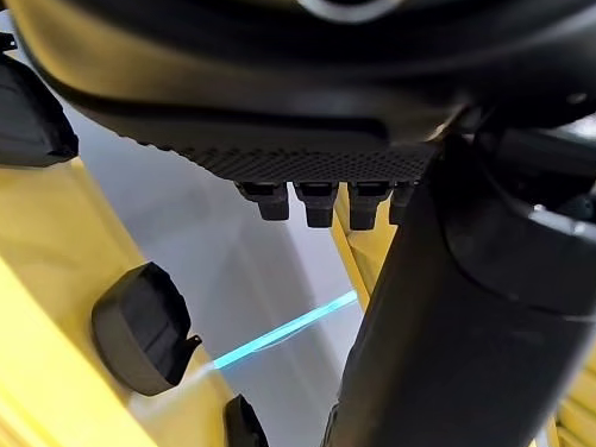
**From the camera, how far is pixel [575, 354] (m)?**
About 0.058 m from the camera.

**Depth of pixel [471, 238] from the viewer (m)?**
Estimated at 0.057 m.

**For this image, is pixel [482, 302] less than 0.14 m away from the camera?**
Yes.

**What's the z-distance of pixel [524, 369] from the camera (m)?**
It's about 0.059 m away.

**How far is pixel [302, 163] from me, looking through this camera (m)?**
Somewhere near 0.078 m.

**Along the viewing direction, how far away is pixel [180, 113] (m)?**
That's 0.061 m.

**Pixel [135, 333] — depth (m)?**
It's roughly 0.469 m from the lens.

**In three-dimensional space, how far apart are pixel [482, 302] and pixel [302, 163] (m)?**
Somewhere around 0.045 m.

